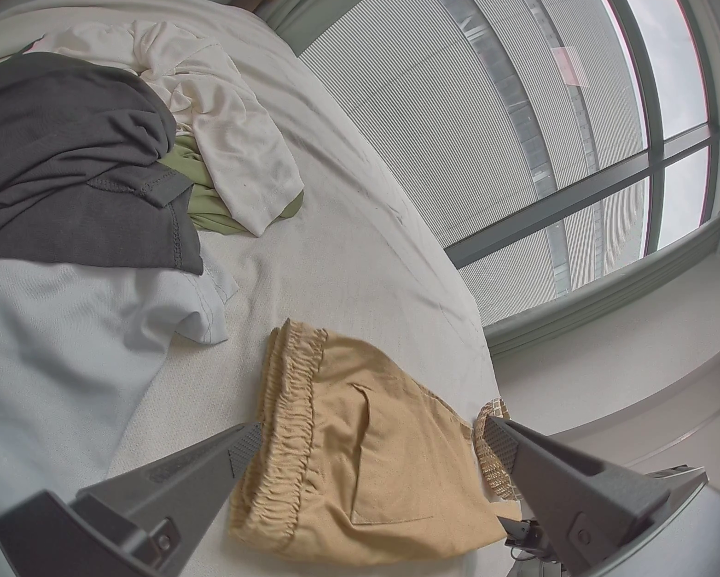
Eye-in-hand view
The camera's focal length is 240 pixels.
Tell me how far into the scene the point at x=531, y=246 sits, measured from the camera. About 1.26 m
Which one is more in the foreground, the point at x=203, y=217 or the point at x=506, y=214? The point at x=203, y=217
What's the depth to the point at x=504, y=246? About 1.26 m
how far the point at x=531, y=246 from the point at x=239, y=267 About 1.59 m
What is the depth value of the point at x=239, y=267? About 0.20 m
What depth would a depth sensor at the camera report for the point at x=248, y=214? About 0.22 m
So how far away from us is the point at x=493, y=304 in this picture? About 1.59 m
